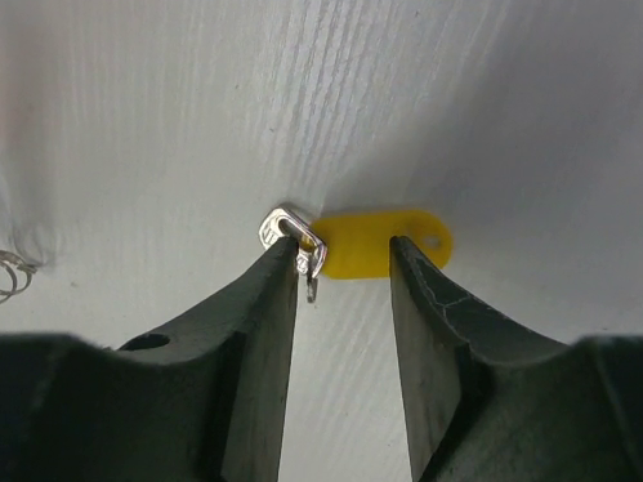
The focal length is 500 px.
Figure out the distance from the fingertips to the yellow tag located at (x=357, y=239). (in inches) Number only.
0.3
